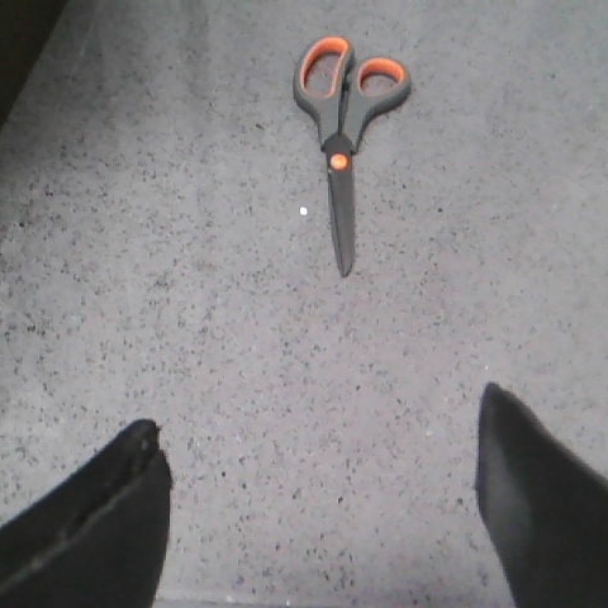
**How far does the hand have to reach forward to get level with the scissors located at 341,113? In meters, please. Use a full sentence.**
Along the gripper's pointing direction, the scissors located at 341,113 lies ahead of the fingertips by 0.327 meters.

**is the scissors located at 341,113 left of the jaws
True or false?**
false

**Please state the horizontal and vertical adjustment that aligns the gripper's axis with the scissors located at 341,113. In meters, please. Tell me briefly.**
It's 0.012 meters right and 0.035 meters up.

